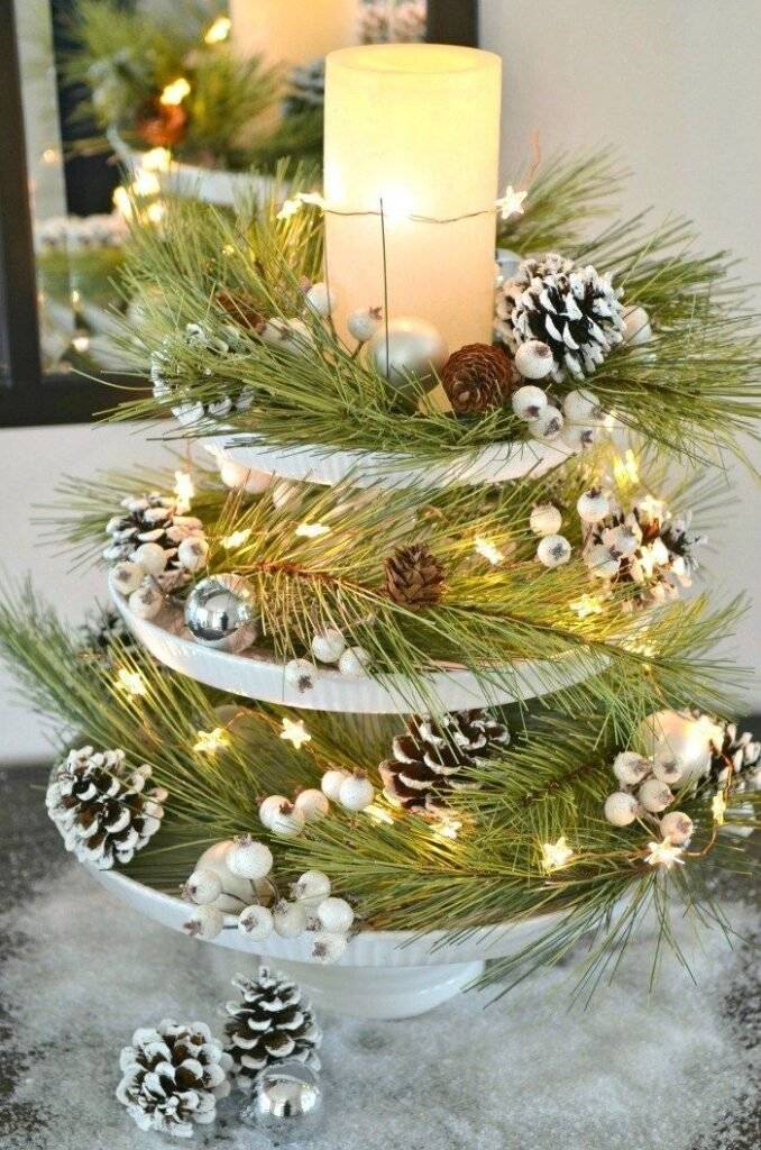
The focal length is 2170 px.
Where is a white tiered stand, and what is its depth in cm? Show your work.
Pixel: (254, 674)
Opposite edges: (355, 453), (360, 1014)
Apparent size = √((360 - 355)² + (1014 - 453)²) = 561 px
Physical size ≈ 24.3 cm
Distance = focal length × physical size / apparent size = 2170 × 24.3 / 561 = 94.0 cm
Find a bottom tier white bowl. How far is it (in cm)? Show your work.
Pixel: (364, 964)
Opposite edges: (94, 877), (529, 943)
Apparent size = √((529 - 94)² + (943 - 877)²) = 440 px
Physical size ≈ 19.9 cm
Distance = focal length × physical size / apparent size = 2170 × 19.9 / 440 = 98.1 cm
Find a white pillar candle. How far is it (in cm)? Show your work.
Pixel: (415, 175)
Opposite edges: (406, 44), (449, 349)
Apparent size = √((449 - 406)² + (349 - 44)²) = 308 px
Physical size ≈ 12.9 cm
Distance = focal length × physical size / apparent size = 2170 × 12.9 / 308 = 90.9 cm
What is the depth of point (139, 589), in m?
0.982
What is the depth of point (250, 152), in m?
1.141
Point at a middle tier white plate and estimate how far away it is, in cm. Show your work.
Pixel: (345, 686)
Opposite edges: (131, 631), (604, 666)
Apparent size = √((604 - 131)² + (666 - 631)²) = 474 px
Physical size ≈ 20.2 cm
Distance = focal length × physical size / apparent size = 2170 × 20.2 / 474 = 92.5 cm
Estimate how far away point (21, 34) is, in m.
1.114
